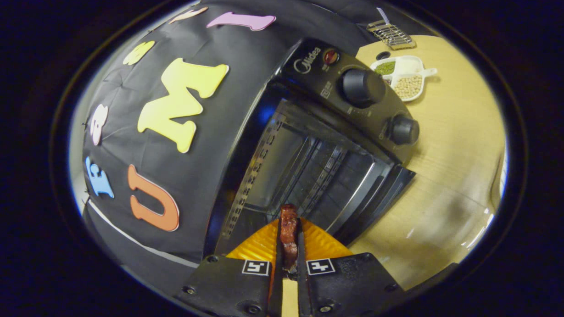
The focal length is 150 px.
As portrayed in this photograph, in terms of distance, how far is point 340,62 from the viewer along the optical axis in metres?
0.078

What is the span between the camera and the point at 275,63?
1.350 ft

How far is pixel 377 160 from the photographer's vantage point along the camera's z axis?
0.484ft

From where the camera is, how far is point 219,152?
0.449 m

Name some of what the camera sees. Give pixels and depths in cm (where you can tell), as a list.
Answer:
- wooden table (455, 132)
- toaster oven (313, 164): 27.4 cm

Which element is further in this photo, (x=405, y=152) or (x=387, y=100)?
(x=405, y=152)

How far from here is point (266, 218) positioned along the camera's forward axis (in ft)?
1.080

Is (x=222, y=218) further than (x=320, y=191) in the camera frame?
No

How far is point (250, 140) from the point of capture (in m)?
0.091

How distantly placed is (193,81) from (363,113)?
0.555m

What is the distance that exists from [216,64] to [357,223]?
0.629 m

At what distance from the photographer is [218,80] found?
1.317 feet

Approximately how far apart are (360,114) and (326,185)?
15.3cm

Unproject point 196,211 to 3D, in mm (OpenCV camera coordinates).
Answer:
(-331, 228, 458)

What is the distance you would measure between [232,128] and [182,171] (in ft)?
0.837

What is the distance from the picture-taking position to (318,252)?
0.074 metres

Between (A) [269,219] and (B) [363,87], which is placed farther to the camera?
(A) [269,219]

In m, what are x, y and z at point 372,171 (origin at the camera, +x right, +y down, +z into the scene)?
(0.110, 0.018, 0.155)
